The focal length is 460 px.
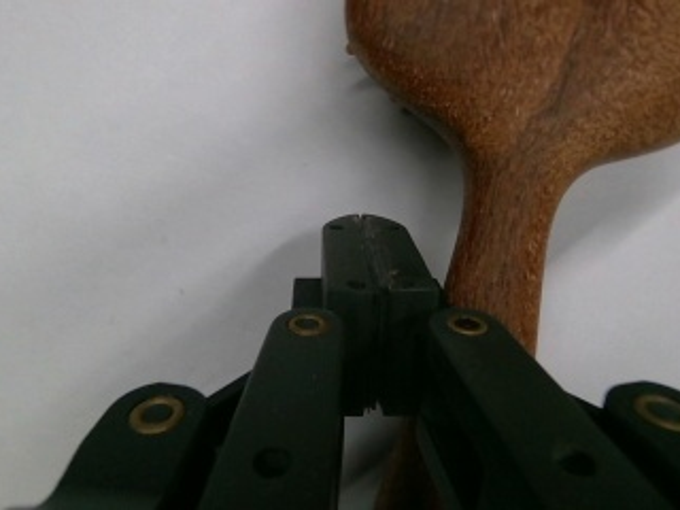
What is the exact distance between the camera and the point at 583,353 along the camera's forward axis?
0.369 feet

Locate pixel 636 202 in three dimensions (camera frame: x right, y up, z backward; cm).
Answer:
(7.7, 1.4, -12.1)

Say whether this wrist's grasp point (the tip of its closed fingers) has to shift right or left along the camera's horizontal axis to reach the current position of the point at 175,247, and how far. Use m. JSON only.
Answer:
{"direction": "left", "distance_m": 0.048}

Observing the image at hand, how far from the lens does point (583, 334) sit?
4.47 inches

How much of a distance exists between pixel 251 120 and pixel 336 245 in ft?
0.164

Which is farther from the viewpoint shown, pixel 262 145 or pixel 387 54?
pixel 262 145

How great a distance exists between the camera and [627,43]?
86 mm

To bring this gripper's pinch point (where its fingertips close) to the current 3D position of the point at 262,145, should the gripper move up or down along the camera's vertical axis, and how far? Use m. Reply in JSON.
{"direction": "up", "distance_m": 0.031}

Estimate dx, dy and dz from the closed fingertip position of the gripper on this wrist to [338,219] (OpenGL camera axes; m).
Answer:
(-0.008, 0.011, -0.002)

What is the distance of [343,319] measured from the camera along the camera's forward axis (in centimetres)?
7.9

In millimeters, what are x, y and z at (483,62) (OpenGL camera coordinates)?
(24, 32, -76)

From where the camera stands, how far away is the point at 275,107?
4.80 inches

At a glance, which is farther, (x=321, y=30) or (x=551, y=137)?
(x=321, y=30)

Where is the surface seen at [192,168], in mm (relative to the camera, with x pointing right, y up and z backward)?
(-38, 22, -118)

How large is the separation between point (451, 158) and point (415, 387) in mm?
65

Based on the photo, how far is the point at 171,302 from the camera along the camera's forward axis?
11.0 centimetres

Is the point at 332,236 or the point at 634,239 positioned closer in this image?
the point at 332,236

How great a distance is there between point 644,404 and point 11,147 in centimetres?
14.5

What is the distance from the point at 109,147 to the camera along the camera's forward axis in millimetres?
118

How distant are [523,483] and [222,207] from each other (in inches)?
3.58

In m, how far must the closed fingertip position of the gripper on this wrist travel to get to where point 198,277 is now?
0.042

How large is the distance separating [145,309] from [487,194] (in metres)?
0.082

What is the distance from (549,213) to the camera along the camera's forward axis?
80 mm

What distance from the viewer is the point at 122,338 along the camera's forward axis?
10.8cm

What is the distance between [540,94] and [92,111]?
10.8 cm
